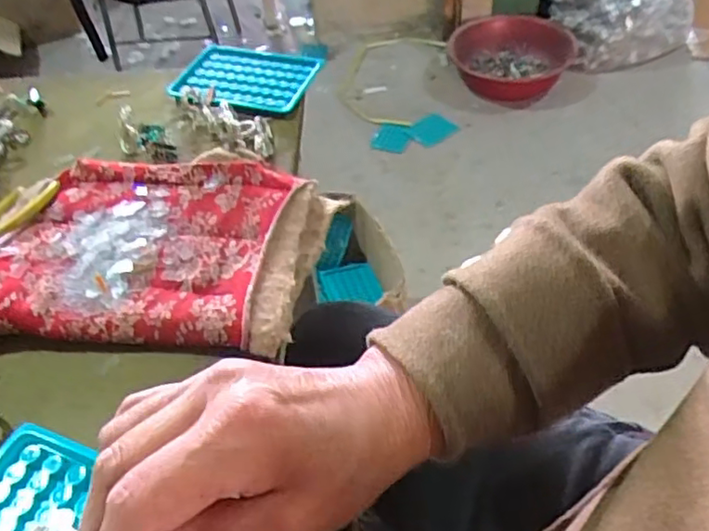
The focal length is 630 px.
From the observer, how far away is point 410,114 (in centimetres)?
174.8

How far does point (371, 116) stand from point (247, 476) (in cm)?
162.2

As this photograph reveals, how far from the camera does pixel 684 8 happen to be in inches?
65.43

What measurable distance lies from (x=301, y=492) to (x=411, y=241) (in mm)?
1239

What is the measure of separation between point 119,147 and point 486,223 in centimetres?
105.9

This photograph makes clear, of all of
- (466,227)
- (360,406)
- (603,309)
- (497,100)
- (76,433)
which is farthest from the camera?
(497,100)

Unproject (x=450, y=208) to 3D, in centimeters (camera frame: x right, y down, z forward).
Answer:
(22.9, -13.6, 150.3)

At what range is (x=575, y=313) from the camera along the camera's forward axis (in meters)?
0.270

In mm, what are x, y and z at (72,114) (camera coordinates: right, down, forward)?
(-268, -144, 600)

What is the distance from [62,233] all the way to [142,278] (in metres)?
0.080

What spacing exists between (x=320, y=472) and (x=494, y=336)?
0.094 m

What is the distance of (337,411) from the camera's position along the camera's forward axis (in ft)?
0.770

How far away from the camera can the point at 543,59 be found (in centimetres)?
179.6

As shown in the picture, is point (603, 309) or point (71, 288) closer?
point (603, 309)

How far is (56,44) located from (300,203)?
6.456ft

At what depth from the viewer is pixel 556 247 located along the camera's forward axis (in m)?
0.281

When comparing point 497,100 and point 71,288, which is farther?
point 497,100

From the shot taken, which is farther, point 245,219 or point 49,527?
point 245,219

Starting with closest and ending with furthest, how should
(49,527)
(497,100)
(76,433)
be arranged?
(49,527) → (76,433) → (497,100)

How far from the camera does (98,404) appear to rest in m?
0.377

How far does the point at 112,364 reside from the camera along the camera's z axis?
1.298 feet

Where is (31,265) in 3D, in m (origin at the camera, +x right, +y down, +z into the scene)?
(-0.222, 0.000, 0.433)

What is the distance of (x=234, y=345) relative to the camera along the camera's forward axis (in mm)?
393
